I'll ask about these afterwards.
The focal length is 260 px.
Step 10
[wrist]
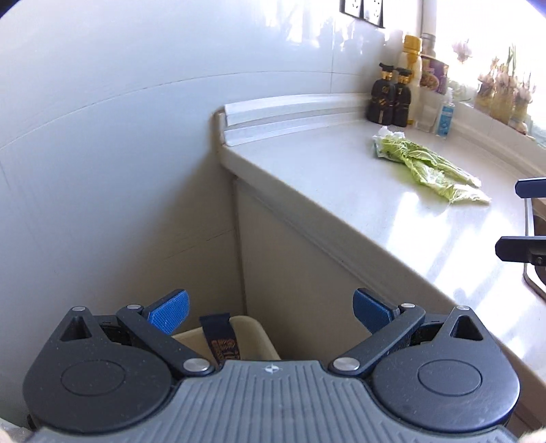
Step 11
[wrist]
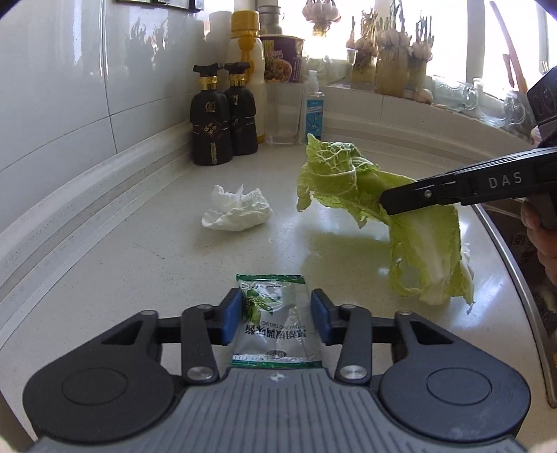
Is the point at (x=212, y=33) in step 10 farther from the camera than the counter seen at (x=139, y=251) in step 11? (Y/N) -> Y
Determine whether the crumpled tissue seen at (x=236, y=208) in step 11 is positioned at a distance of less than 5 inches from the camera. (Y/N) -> N
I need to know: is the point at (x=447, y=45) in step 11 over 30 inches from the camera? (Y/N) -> N
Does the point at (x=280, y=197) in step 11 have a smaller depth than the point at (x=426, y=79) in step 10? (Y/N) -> Y
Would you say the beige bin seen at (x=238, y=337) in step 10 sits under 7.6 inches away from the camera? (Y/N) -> N
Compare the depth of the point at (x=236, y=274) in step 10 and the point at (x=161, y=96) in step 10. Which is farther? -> the point at (x=236, y=274) in step 10
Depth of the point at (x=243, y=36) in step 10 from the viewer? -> 11.3 inches
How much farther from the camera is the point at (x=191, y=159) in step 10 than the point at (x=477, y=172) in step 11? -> 9.8 inches
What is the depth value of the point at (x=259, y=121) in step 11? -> 15.9 inches
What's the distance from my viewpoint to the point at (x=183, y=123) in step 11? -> 13.1 inches
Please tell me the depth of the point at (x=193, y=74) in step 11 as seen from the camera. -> 12.7 inches
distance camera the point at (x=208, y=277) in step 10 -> 19.5 inches
